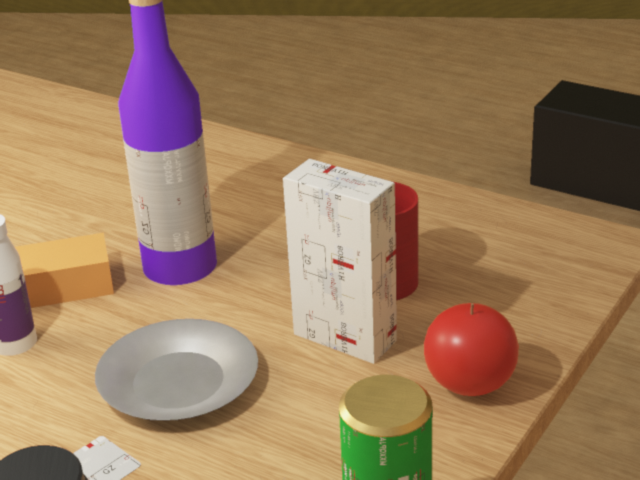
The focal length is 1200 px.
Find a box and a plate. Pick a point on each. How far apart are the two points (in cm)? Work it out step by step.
Box: pixel (342, 258), depth ≈ 103.4 cm
Plate: pixel (176, 369), depth ≈ 107.4 cm
Difference in the image plane ≈ 17.9 cm
Depth difference = 107.4 − 103.4 = 4.0 cm
Straight-line distance = √(difference in the image plane² + depth difference²) = √(17.9² + 4.0²) = 18.3 cm
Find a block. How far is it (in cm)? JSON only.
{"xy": [66, 270], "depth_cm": 116.2}
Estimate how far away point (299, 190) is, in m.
1.02
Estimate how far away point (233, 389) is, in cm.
103.1
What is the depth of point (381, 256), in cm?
103.0
